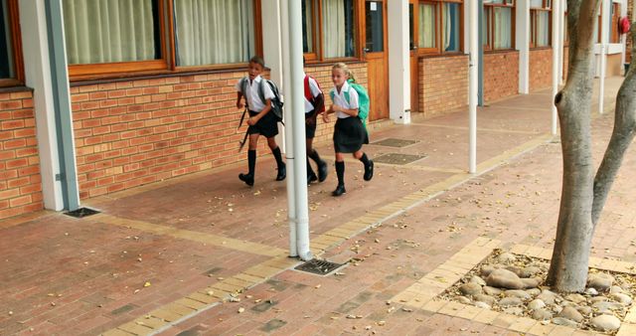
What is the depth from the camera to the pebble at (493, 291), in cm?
512.1
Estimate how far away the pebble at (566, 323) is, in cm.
449.6
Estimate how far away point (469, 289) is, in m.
5.09
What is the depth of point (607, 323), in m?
4.42
